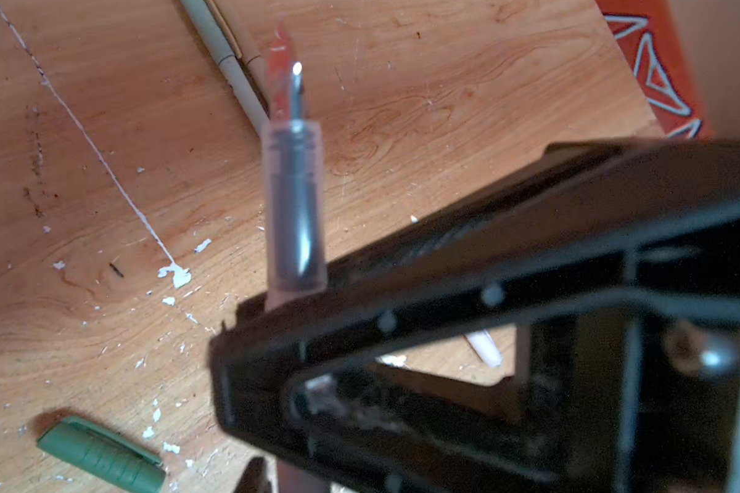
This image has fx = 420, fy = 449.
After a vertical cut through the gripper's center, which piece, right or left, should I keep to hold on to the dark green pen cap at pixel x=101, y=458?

Left.

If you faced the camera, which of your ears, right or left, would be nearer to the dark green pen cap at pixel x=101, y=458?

Right.

